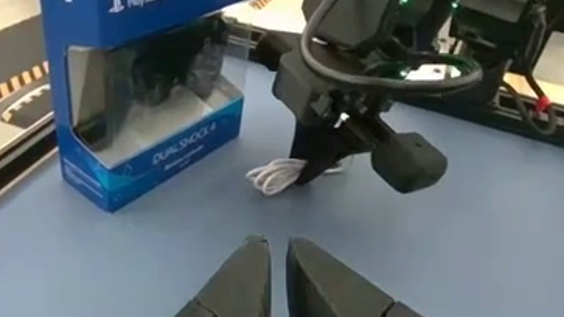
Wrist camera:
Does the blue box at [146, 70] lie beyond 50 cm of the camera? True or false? False
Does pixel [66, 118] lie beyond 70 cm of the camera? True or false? False
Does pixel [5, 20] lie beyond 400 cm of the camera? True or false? False
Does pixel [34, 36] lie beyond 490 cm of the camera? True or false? False
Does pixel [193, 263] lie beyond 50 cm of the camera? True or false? False
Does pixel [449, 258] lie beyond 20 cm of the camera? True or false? True
